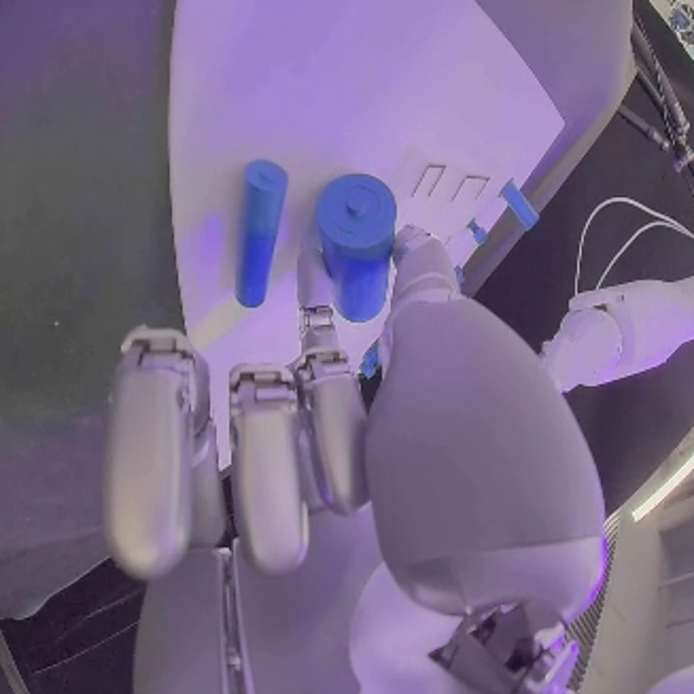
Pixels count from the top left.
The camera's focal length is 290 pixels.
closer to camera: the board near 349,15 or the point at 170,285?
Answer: the board near 349,15
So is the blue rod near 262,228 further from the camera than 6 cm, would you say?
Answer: yep
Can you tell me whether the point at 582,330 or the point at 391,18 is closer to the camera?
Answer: the point at 391,18
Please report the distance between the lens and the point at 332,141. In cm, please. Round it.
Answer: 10 cm
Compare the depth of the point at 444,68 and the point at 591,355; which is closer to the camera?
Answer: the point at 444,68
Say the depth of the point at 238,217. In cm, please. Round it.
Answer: 10 cm
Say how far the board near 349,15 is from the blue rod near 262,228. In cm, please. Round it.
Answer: 6 cm
